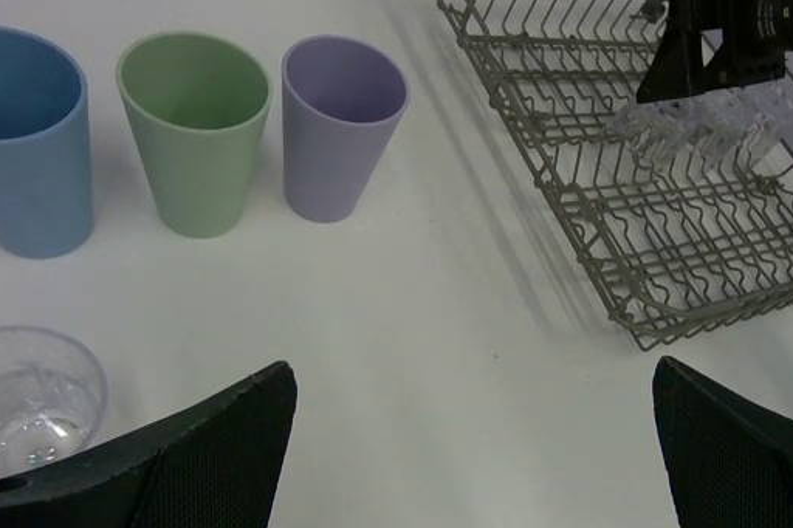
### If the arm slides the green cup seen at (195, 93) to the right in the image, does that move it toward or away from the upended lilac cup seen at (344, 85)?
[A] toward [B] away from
A

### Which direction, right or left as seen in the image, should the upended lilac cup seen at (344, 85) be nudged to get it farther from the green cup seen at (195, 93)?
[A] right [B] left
A

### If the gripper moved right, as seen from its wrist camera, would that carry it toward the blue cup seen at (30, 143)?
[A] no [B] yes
A

